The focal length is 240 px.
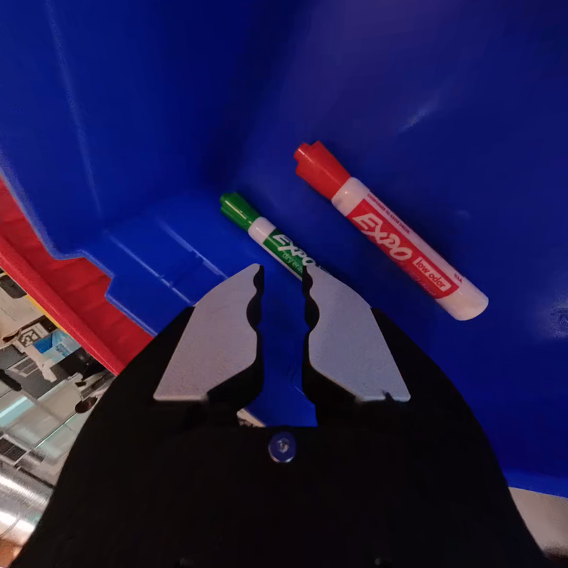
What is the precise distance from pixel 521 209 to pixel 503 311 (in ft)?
0.19

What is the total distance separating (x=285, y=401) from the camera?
0.14m

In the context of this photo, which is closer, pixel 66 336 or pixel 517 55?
pixel 517 55

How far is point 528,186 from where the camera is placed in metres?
0.10

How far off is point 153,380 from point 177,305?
0.07 metres

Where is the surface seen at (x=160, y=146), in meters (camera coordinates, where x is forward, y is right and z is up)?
(0.123, -0.064, 0.071)

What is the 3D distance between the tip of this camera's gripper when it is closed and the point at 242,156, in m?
0.08

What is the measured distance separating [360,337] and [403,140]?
99 mm

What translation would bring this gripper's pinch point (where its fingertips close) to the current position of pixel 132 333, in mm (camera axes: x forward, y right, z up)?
(222, -231, -86)

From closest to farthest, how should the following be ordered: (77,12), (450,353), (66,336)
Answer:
(77,12), (450,353), (66,336)

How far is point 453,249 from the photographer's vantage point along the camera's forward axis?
13.1 cm

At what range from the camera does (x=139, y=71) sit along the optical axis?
0.292ft

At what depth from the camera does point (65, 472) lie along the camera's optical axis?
0.161 ft

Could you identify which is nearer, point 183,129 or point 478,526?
point 478,526

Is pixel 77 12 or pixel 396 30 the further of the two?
pixel 396 30

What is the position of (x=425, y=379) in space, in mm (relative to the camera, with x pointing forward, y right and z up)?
(68, 40, -27)

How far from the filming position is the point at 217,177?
0.571 ft

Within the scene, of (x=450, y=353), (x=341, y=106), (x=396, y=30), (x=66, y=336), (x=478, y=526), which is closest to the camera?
(x=478, y=526)

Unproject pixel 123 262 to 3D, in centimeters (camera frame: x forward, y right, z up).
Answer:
(13.4, -9.0, 1.2)

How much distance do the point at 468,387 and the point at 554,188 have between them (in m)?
0.14

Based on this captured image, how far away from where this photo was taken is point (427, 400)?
6.3cm

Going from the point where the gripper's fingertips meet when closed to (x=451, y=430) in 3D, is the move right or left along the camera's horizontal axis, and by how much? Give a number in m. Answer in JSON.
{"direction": "right", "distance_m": 0.040}

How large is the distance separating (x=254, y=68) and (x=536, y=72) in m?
0.12

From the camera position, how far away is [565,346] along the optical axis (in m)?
0.13

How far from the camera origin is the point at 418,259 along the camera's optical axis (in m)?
0.12

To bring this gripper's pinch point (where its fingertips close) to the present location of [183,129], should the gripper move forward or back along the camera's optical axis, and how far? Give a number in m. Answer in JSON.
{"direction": "back", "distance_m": 0.019}

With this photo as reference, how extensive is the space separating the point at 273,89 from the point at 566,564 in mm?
477
